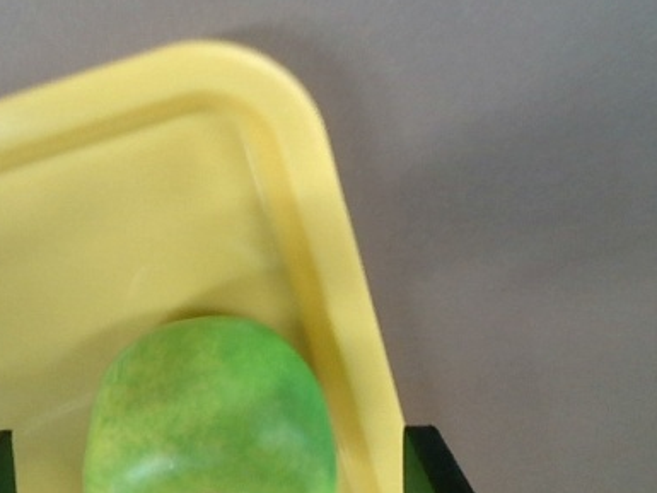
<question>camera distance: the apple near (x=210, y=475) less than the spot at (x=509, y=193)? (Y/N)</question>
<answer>Y</answer>
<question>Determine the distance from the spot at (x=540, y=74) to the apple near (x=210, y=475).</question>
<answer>approx. 16.5 cm</answer>
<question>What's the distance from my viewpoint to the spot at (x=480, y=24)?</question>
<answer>approx. 21.8 cm</answer>
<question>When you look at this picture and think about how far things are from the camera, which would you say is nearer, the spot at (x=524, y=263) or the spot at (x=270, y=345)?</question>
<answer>the spot at (x=270, y=345)</answer>
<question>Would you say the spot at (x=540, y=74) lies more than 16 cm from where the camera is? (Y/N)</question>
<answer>Y</answer>
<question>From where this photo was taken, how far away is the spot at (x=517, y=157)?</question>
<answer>approx. 23.7 cm</answer>
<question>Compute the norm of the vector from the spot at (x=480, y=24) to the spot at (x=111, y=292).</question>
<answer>approx. 15.5 cm</answer>
